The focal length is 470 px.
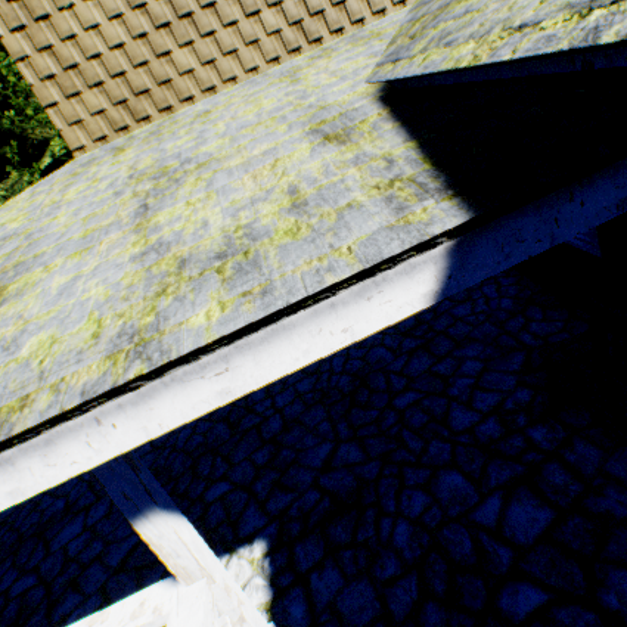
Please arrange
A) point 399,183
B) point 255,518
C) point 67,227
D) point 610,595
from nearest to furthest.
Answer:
point 399,183 → point 610,595 → point 67,227 → point 255,518

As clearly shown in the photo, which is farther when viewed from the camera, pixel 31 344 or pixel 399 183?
pixel 31 344

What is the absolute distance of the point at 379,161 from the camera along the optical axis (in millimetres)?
2723

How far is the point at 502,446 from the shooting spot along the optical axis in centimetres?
461

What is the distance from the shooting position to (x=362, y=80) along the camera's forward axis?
416 cm

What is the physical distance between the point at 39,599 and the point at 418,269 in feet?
19.7

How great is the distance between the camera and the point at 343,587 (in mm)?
4179

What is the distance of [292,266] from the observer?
222cm

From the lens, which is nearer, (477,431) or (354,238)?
(354,238)

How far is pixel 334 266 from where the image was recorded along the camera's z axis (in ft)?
6.86

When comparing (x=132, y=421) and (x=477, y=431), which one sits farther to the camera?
(x=477, y=431)

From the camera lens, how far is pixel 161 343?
7.08ft

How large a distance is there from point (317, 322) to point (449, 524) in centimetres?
294

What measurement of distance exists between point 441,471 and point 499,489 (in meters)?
0.58

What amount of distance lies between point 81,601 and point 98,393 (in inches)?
178

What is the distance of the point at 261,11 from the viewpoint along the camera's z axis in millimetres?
5868

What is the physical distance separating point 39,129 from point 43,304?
1717 centimetres

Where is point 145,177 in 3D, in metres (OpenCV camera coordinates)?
(-1.53, -1.26, 4.32)

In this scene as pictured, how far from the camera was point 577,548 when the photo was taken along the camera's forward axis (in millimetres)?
3597

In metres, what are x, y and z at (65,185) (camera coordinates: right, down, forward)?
(-2.74, -1.45, 5.28)

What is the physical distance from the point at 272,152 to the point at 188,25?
358cm

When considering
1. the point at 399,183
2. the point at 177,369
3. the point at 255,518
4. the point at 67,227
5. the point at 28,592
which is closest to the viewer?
the point at 177,369

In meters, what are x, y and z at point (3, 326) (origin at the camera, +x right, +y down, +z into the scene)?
(-1.86, 0.07, 2.95)
